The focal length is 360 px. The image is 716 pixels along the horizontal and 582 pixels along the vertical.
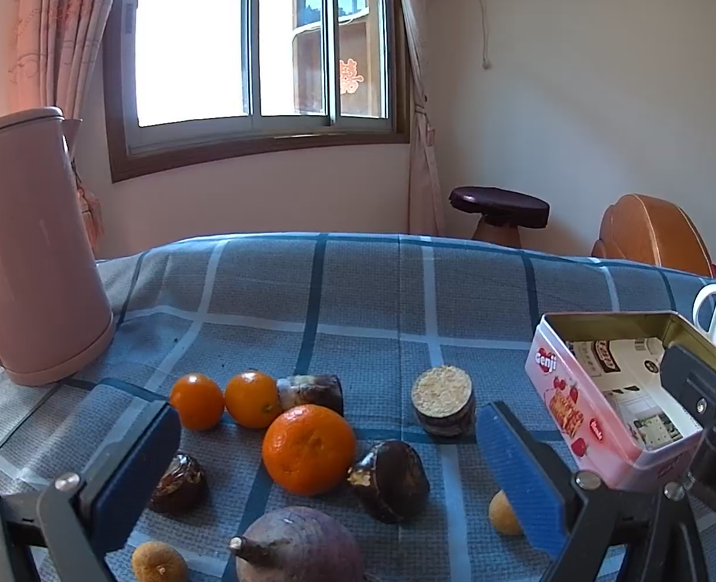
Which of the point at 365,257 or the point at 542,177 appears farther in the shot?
the point at 542,177

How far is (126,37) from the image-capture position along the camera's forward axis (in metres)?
0.70

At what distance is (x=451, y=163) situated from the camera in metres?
2.41

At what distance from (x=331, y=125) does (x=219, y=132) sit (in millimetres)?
699

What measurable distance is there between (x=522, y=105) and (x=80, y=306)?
254.5cm

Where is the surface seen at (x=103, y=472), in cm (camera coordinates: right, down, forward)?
(-5.9, 4.3, 6.0)

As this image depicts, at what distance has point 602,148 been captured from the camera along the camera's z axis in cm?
179.1

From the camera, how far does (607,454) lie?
5.97 inches

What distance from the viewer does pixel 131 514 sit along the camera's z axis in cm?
6.3

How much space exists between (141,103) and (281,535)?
49.45 inches

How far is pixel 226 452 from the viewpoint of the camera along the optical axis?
0.620ft

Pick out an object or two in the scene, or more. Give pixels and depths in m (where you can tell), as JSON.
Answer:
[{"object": "big orange", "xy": [308, 449], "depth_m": 0.156}, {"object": "blue checked bench", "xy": [366, 300], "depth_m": 0.322}, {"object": "purple round fruit", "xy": [299, 560], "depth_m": 0.097}, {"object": "pink kettle", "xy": [16, 254]}]

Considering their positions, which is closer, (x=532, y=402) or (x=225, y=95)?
(x=532, y=402)

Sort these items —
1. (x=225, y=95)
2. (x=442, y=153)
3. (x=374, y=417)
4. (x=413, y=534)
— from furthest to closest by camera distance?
(x=442, y=153), (x=225, y=95), (x=374, y=417), (x=413, y=534)

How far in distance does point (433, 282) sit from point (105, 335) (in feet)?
1.04

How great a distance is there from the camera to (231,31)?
3.534 ft

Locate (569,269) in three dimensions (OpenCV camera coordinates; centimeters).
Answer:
(22.5, -2.5, 33.1)

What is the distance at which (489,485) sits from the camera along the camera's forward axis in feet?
0.56
